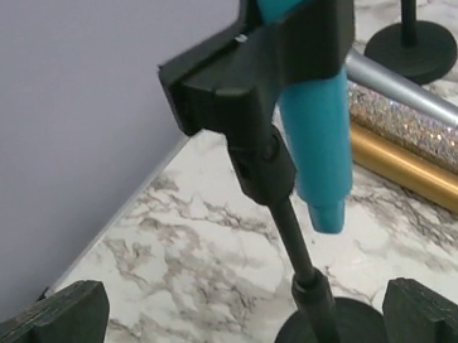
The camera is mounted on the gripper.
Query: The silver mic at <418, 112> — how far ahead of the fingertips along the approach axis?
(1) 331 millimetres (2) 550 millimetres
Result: 1
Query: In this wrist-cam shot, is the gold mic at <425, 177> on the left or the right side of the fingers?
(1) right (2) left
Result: 1
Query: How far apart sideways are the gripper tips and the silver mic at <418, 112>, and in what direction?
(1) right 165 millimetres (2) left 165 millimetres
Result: 1
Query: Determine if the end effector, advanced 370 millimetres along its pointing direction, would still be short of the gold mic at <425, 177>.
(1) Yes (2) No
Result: 2
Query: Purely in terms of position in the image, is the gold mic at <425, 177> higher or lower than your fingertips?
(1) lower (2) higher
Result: 2
